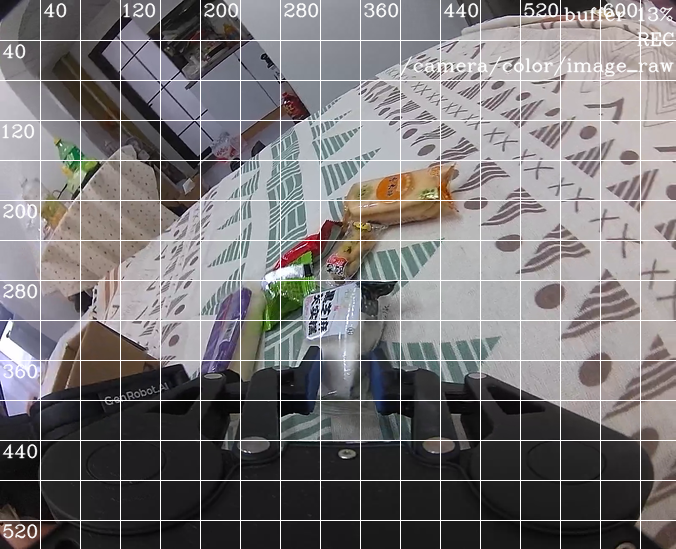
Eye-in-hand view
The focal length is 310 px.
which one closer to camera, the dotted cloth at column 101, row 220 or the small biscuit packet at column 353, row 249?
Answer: The small biscuit packet is closer.
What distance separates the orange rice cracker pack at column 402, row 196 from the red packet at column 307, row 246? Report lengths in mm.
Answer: Looks like 82 mm.
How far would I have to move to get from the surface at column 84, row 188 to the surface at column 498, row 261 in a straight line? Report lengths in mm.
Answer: roughly 1019 mm
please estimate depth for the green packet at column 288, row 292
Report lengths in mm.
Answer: Roughly 226 mm.
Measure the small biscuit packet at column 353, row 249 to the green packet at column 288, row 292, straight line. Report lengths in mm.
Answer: It comes to 56 mm.
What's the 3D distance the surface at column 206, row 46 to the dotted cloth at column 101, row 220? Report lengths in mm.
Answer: It's about 2367 mm.
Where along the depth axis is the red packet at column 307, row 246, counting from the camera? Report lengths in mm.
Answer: The camera is 244 mm from the red packet at column 307, row 246.
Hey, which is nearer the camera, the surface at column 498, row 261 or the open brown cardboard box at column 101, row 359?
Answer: The surface at column 498, row 261 sits closer.
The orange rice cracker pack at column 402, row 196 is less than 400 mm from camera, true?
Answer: yes
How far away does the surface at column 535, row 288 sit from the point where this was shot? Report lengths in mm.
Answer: 145 mm.
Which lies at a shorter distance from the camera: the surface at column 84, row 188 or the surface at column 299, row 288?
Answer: The closer one is the surface at column 299, row 288.
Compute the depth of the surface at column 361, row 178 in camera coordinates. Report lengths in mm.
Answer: Roughly 302 mm.
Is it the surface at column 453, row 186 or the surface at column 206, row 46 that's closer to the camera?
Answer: The surface at column 453, row 186 is nearer.
